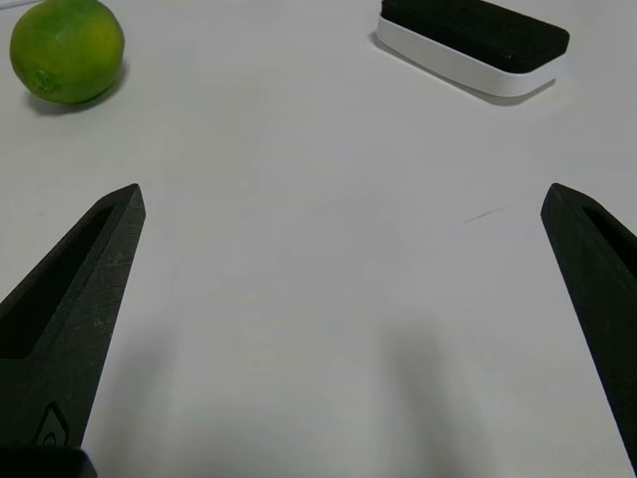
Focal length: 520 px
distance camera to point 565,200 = 13 centimetres.
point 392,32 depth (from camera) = 38 centimetres.
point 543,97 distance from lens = 34 centimetres.
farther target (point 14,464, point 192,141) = Point 192,141.
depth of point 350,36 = 42 centimetres.
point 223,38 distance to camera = 42 centimetres.
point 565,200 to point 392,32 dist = 29 centimetres.
